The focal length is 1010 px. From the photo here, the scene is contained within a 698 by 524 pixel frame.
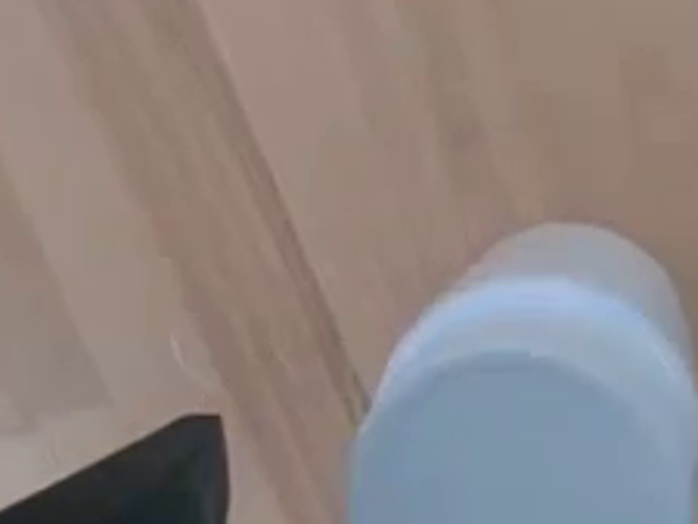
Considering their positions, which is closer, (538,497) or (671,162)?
(538,497)

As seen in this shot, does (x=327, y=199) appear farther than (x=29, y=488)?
No

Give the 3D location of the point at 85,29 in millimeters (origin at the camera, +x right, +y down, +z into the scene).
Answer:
(-45, -40, 182)

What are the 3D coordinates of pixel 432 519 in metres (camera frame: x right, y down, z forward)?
(0.009, 0.026, 0.101)

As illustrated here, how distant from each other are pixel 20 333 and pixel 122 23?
63 millimetres

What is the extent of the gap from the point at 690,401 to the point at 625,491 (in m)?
0.021

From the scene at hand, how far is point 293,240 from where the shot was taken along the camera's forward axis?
17.9cm

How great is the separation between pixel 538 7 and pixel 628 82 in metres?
0.018

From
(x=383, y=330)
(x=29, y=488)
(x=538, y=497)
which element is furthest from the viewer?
(x=29, y=488)

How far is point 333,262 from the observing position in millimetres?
178

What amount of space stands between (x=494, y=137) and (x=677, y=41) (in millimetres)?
33

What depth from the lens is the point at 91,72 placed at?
184 mm

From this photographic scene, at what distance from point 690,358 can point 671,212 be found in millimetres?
24

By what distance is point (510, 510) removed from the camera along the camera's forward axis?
9.8cm

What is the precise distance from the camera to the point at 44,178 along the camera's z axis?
0.627ft

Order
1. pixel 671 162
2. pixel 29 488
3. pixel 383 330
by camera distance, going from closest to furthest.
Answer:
pixel 671 162 < pixel 383 330 < pixel 29 488

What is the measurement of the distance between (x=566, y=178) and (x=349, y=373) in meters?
0.052

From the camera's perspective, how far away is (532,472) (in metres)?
0.097

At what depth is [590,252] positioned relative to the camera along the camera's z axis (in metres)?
0.142

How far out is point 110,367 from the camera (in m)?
0.196

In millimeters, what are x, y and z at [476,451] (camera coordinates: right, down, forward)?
(13, 19, 98)

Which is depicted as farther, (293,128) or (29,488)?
(29,488)

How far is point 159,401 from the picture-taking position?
19.4 centimetres
